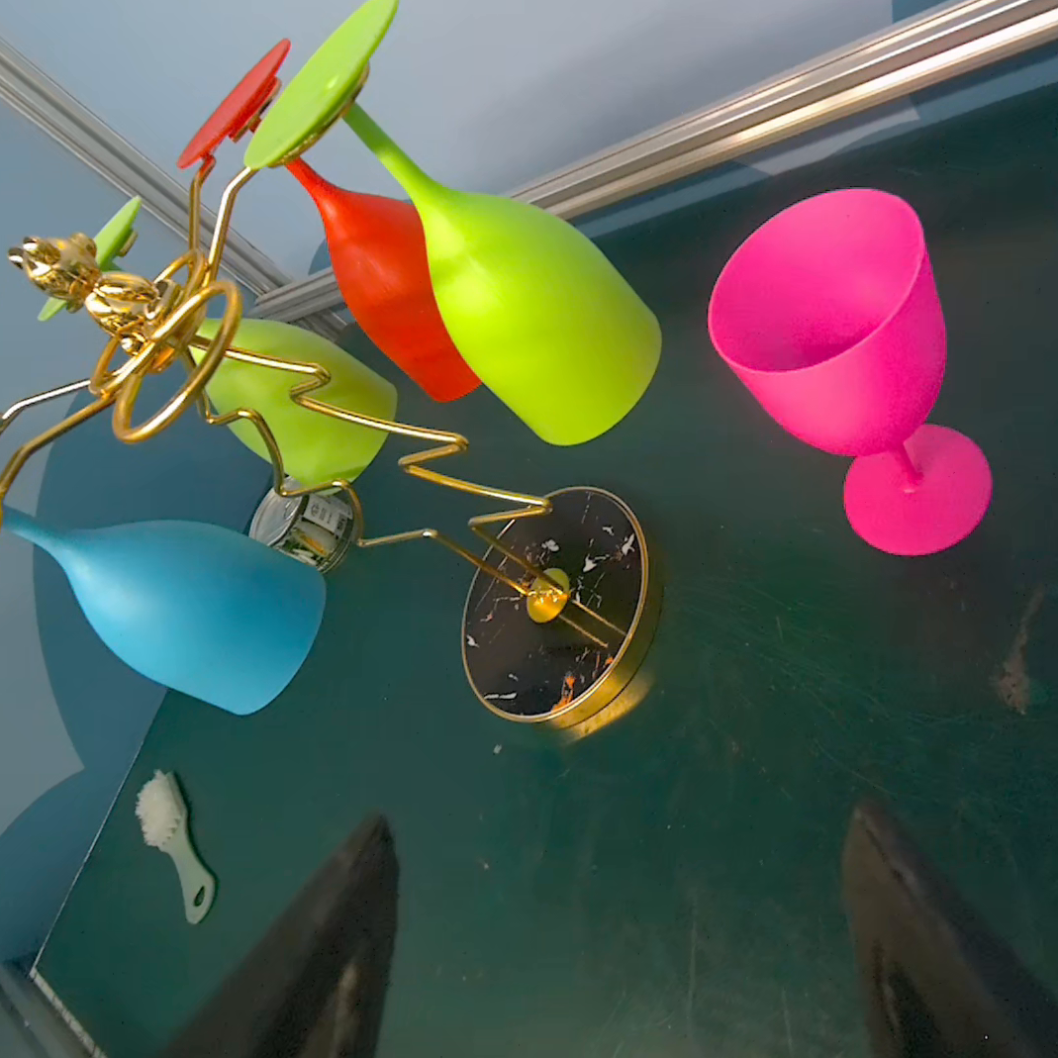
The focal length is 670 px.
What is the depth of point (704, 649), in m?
0.39
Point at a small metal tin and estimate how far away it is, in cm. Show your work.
Pixel: (310, 529)
Edge pixels: (262, 499), (351, 543)
Apparent span = sqrt((351 - 262)^2 + (543 - 499)^2) = 99 px
True span ≈ 9.5 cm
Depth = focal length * true span / apparent span = 670 * 9.5 / 99 = 64.3 cm
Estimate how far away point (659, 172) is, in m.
0.54
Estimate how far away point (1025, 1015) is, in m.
0.06
